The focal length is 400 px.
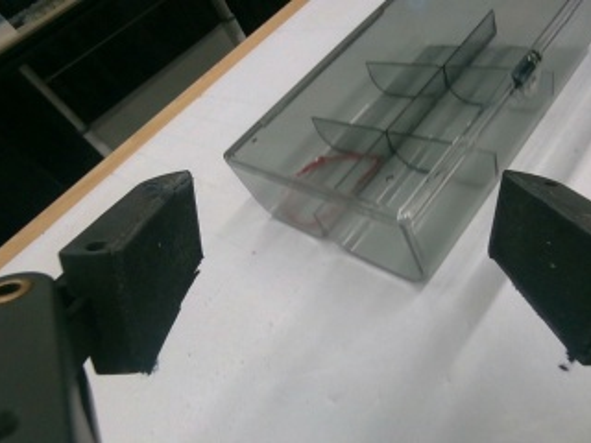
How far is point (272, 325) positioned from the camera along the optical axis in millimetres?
195

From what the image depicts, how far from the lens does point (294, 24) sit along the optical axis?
0.456 metres

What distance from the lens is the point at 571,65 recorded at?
0.662 ft

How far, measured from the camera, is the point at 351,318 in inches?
6.97

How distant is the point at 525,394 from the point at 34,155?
66.40 inches

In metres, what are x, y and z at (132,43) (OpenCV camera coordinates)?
(-0.624, -0.684, 1.584)

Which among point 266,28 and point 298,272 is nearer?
point 298,272

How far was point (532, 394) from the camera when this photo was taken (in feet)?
0.415

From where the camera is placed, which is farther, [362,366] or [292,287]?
[292,287]

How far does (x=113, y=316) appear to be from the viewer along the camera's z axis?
0.244ft

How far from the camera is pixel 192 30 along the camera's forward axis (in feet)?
5.616

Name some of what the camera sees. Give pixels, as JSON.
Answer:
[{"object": "red wire", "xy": [327, 176]}]

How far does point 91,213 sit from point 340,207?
277 mm

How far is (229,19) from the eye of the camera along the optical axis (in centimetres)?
171.3

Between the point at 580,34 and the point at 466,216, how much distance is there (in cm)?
11.7

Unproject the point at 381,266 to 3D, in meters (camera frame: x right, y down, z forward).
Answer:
(0.041, 0.022, 0.188)

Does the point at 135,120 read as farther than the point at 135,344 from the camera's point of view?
Yes

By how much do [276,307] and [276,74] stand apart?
0.857ft
